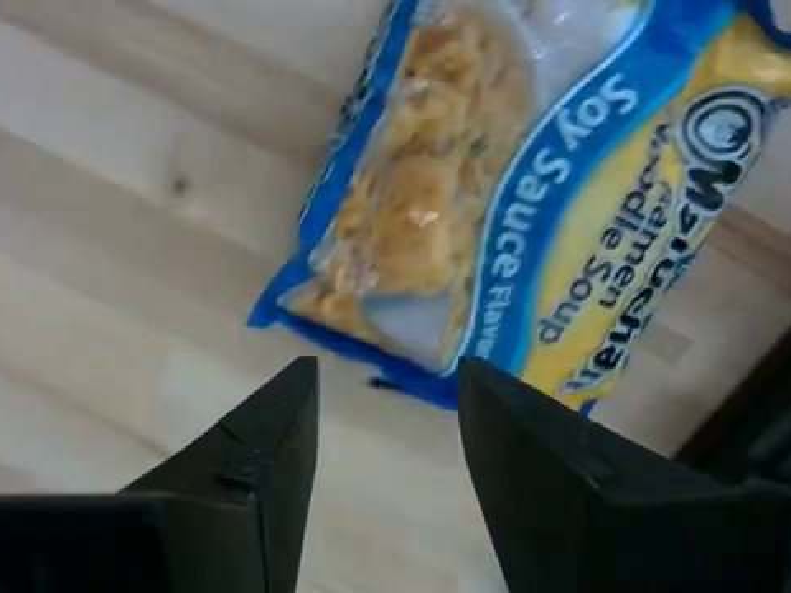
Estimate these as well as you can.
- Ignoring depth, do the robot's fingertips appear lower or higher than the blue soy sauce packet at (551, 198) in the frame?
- lower
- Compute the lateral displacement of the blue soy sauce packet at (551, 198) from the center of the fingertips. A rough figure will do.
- 40 millimeters right
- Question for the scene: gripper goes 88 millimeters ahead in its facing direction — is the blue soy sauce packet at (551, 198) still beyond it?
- no
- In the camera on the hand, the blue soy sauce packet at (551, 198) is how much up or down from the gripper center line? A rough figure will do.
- 31 millimeters up
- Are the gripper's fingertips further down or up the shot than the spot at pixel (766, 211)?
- down
